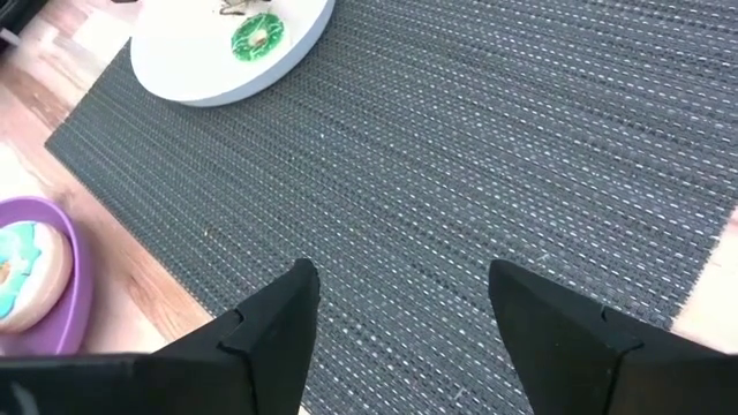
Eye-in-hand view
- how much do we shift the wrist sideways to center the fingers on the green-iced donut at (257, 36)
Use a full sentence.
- Measured left/right from the fingertips, the green-iced donut at (257, 36) sits 9.9 cm left.
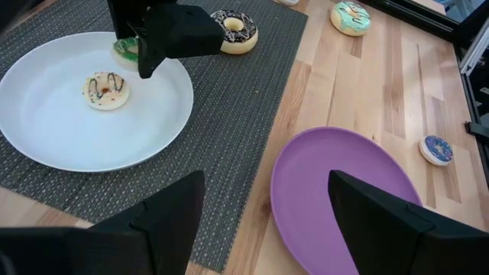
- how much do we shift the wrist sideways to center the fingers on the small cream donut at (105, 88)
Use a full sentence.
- Measured left/right from the fingertips, the small cream donut at (105, 88) sits 16.9 cm left.
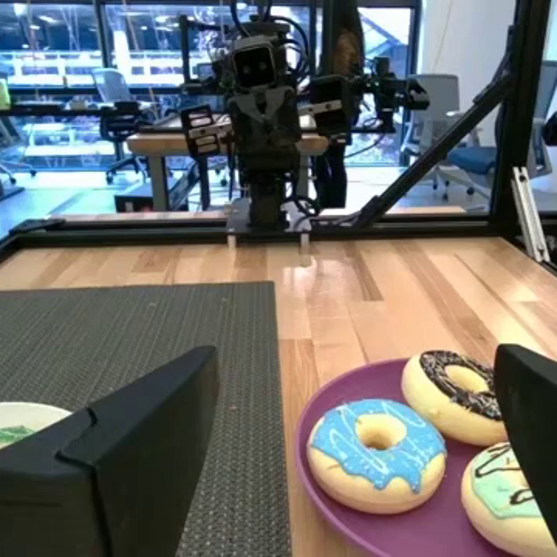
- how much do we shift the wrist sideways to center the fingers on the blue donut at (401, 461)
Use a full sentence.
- Measured left/right from the fingertips, the blue donut at (401, 461) sits 3.8 cm right.
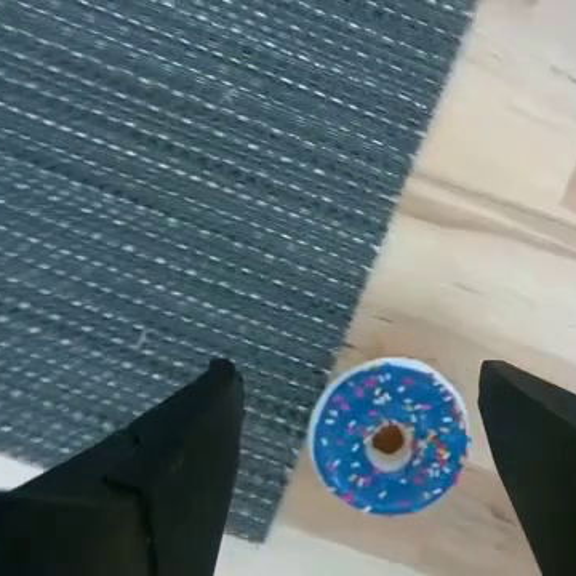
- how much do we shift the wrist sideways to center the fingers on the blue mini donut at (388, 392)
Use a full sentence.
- Measured left/right from the fingertips, the blue mini donut at (388, 392) sits 1.0 cm right.
